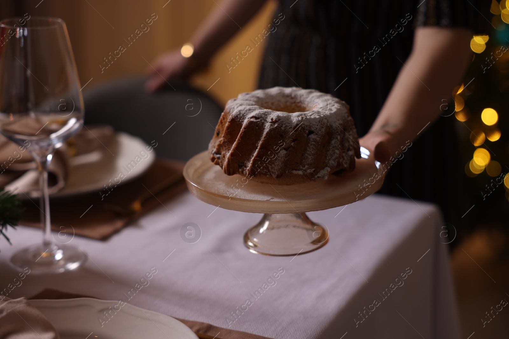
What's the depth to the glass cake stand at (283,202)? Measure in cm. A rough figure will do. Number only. 88
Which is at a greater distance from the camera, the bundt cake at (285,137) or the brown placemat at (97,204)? brown placemat
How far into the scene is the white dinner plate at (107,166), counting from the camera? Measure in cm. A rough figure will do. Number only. 130
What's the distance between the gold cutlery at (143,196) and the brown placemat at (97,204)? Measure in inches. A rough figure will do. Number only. 3
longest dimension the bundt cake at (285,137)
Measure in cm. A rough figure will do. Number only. 20
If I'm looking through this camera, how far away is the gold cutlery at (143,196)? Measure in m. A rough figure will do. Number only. 1.19
